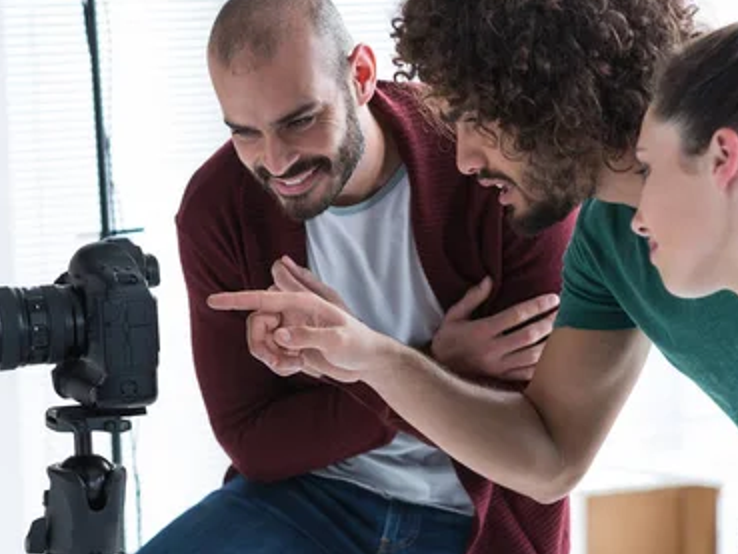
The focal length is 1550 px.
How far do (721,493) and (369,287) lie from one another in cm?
145

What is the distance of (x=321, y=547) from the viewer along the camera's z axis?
201 centimetres

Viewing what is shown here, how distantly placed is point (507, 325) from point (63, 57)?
1.49 meters

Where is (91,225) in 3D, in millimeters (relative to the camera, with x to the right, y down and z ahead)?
(-559, -105, 3125)

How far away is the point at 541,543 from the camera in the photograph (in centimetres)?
203

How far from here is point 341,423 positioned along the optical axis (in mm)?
1967

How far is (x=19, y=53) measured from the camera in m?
3.06

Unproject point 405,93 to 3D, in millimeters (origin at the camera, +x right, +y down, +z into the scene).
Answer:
(48, -245, 2069)

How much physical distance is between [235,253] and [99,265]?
0.48m

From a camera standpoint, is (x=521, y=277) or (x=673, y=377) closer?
(x=521, y=277)

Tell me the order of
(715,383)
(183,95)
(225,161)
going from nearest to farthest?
(715,383), (225,161), (183,95)

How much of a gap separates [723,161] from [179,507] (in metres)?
2.15

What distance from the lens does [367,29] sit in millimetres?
3242

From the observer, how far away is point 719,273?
1334 mm

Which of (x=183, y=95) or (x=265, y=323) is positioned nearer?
(x=265, y=323)

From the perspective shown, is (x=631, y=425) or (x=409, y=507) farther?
(x=631, y=425)

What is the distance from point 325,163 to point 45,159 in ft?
4.36

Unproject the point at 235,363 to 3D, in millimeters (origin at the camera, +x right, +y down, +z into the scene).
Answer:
(-176, 113, 2043)

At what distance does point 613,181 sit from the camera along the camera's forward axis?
1705 mm

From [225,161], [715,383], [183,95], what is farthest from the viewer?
[183,95]

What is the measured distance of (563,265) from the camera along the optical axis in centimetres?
196

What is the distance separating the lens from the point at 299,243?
2.00m

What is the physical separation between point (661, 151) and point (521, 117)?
34 centimetres
